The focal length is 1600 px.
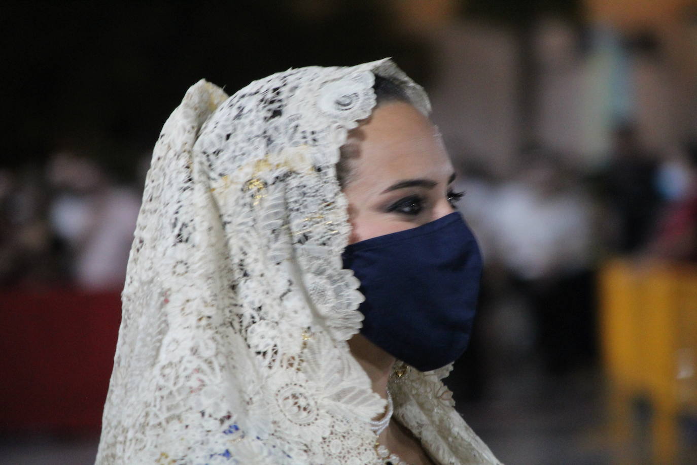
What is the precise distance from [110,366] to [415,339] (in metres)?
7.01

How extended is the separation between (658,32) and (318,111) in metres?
19.1

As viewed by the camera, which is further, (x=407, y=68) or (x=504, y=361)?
(x=407, y=68)

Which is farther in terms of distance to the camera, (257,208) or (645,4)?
(645,4)

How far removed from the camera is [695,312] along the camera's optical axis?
8.69m

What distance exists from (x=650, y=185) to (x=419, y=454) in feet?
36.7

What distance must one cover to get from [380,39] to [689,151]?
12461mm

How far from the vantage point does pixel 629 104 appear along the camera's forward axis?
21953 millimetres

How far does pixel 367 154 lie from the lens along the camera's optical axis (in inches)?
116

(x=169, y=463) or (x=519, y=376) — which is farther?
(x=519, y=376)

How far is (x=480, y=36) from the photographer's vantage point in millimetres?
22844

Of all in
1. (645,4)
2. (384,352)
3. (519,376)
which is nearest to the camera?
(384,352)

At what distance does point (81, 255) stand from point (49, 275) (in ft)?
2.50

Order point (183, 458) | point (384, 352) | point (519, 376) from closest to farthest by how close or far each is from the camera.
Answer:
point (183, 458)
point (384, 352)
point (519, 376)

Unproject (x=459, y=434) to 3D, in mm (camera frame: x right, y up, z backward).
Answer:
(246, -447, -3551)

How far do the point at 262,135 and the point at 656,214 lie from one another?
11.6 meters

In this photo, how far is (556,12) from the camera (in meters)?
21.7

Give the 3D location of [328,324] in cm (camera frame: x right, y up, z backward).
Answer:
(-3, -16, -286)

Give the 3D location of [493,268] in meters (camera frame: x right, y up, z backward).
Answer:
(1.18, -0.29, -12.97)

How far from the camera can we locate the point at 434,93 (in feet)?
77.2

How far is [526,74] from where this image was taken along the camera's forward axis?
74.0 ft

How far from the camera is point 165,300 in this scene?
279cm

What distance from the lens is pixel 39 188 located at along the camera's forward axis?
1255 cm
